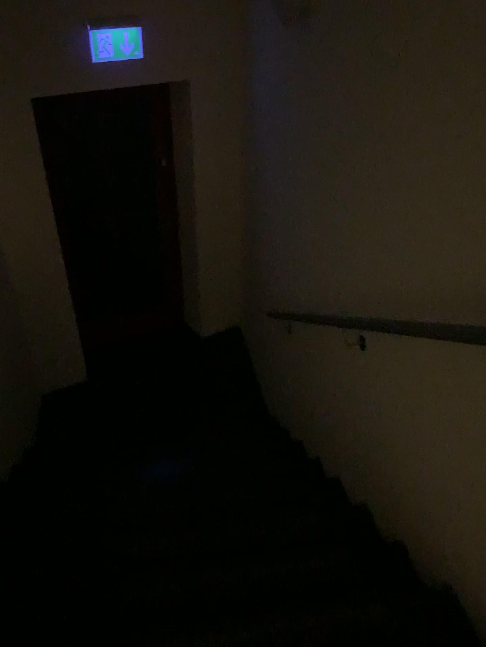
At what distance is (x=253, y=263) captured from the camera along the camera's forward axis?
3.94 metres

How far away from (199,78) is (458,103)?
2.70 m

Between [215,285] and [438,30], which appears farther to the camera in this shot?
[215,285]

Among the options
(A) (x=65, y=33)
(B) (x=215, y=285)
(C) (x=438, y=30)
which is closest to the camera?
(C) (x=438, y=30)

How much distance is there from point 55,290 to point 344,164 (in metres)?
2.43

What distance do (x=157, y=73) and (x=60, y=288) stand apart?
5.10 ft

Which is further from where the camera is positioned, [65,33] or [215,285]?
[215,285]

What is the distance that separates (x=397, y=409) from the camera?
177 centimetres

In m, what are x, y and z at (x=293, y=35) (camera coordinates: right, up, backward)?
(0.23, 1.26, -2.41)

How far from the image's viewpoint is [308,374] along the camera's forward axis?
2762mm

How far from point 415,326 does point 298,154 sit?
49.6 inches

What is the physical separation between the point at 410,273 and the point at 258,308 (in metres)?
2.39

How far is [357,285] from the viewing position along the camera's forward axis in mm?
2018

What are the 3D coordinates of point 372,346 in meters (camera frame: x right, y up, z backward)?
(0.47, -0.11, -1.96)

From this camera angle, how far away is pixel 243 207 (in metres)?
3.96

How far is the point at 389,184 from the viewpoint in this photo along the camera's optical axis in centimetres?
165

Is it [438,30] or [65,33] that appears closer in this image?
[438,30]

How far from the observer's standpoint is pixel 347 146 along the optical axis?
6.41 feet

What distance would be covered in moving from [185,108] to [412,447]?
291 centimetres

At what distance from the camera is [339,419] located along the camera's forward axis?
7.79 ft

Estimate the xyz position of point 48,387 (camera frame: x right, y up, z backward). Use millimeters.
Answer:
(-1391, -504, -3871)

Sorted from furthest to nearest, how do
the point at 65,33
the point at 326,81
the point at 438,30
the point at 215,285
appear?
the point at 215,285 → the point at 65,33 → the point at 326,81 → the point at 438,30

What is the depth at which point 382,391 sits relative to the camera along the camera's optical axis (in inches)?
74.2
